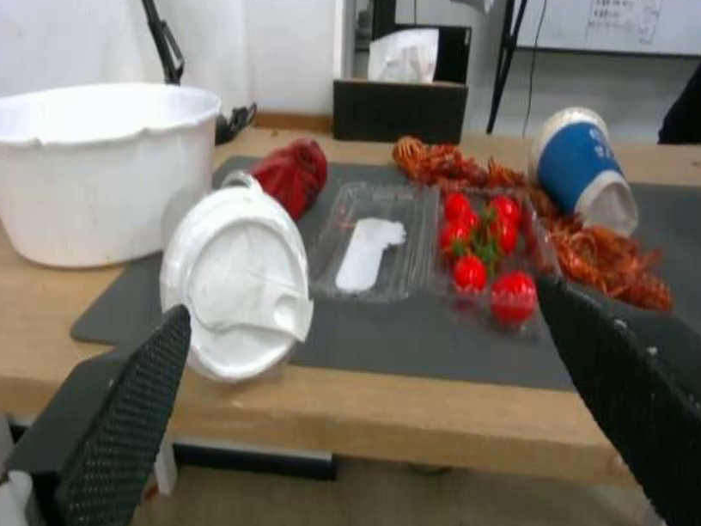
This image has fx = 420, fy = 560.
The scene depth at the spot at pixel (x=580, y=94) is 106 in.
The camera sees the blue-white paper cup at pixel (x=583, y=170) at a depth of 17 in.
The red drink can at pixel (x=291, y=175) sits deeper in the scene than the white lid at pixel (x=235, y=294), by 8 in.
The distance from the camera to the spot at pixel (x=551, y=79) is 105 in.
The scene depth at the spot at pixel (x=515, y=289) is 12 in.
The blue-white paper cup at pixel (x=583, y=170) lies at a distance from the red drink can at pixel (x=291, y=175) of about 12 in.
Between the white lid at pixel (x=235, y=294) and the spot at pixel (x=316, y=229), the distance is 9 in.
Of the spot at pixel (x=316, y=229) and the spot at pixel (x=659, y=54), the more distant from the viewpoint is the spot at pixel (x=659, y=54).
